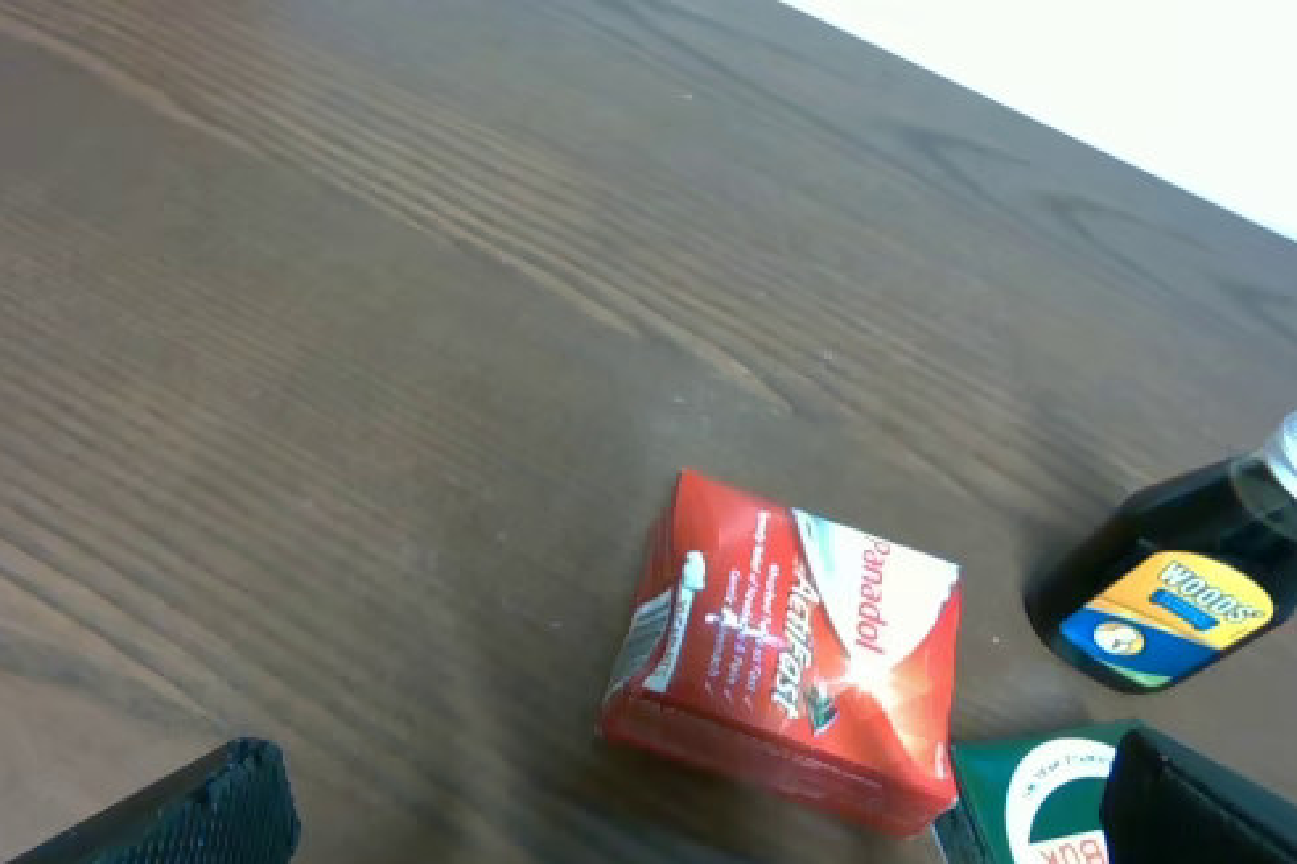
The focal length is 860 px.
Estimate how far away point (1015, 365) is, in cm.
36.8
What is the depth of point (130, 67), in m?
0.332
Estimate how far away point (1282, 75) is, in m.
0.485
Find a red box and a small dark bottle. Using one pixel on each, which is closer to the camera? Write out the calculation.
Red box: pixel (785, 656), depth: about 21.0 cm
Small dark bottle: pixel (1184, 579), depth: about 23.5 cm
Comparison: 21.0 < 23.5
Closer to the camera: red box
